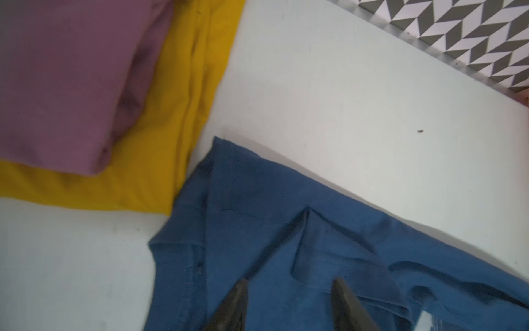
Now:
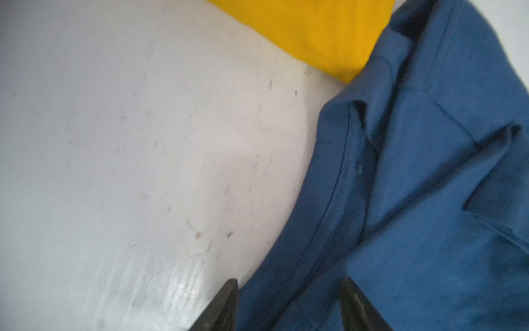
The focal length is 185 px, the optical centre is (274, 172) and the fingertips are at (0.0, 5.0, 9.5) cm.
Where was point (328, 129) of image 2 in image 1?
[162, 254]
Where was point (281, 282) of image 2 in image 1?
out of view
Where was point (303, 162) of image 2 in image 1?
[154, 276]
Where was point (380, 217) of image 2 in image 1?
[216, 305]
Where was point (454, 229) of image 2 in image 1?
[289, 291]
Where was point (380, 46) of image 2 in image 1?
[180, 198]
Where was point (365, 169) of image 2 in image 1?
[202, 270]
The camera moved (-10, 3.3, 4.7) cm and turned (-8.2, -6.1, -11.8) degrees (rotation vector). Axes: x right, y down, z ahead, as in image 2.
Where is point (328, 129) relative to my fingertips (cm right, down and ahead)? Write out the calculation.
Same point in image 1: (162, 254)
Lens distortion: small
With the camera's turn undone = (162, 254) rotated by (8.2, 6.1, 11.8) degrees = (181, 201)
Disparity in x = 181 − 328 = -147 px
Pixels from centre = 181 − 274 = -93 px
Depth = (focal length × move right − pixels from centre × move ahead) / disparity = (185 × (-10) − (-93) × 4.7) / (-147) = (-1850 − (-437.1)) / (-147) = -1412.9 / (-147) = 9.6 cm
Right of the camera = (x − centre x) × depth / focal length = (328 − 274) × 9.6 / 185 = 2.8 cm
Down from the camera = (y − centre y) × depth / focal length = (129 − 172) × 9.6 / 185 = -2.2 cm
From the fingertips = (right, down, depth) − fingertips = (2.8, -2.2, 9.6) − (0.0, 5.0, 9.5) = (2.8, -7.2, 0.1) cm
Is that point where the fingertips would close? no
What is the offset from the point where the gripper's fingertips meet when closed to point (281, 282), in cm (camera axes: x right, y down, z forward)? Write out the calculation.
Same point in image 1: out of view, so can't triangulate
Estimated depth ≈ 10.2 cm
Right of the camera ≈ 0.4 cm
Down from the camera ≈ 5.6 cm
From the fingertips = (right, down, depth) − fingertips = (0.4, 5.6, 10.2) − (0.0, 5.0, 9.5) = (0.4, 0.6, 0.7) cm
Is that point where the fingertips would close? yes
